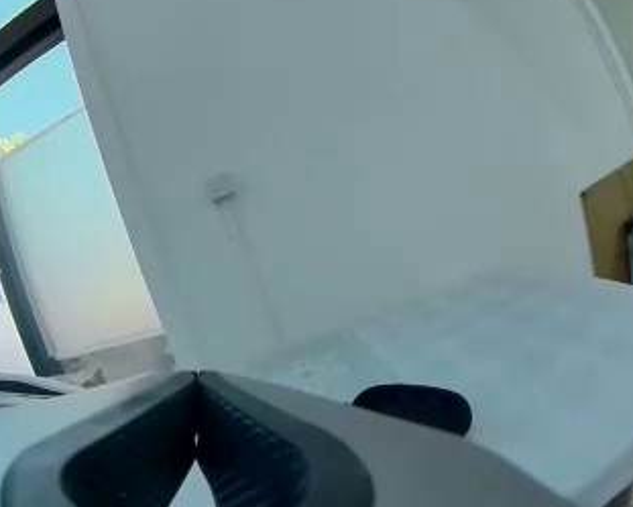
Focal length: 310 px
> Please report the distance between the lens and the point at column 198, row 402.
The camera is 0.099 metres from the point at column 198, row 402.
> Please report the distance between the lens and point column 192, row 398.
The camera is 0.097 metres from point column 192, row 398.
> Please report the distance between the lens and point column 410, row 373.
The camera is 0.540 metres from point column 410, row 373.
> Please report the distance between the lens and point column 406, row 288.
The camera is 1.063 metres from point column 406, row 288.
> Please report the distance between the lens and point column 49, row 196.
The camera is 1.172 metres from point column 49, row 196.
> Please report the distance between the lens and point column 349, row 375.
The camera is 0.593 metres from point column 349, row 375.
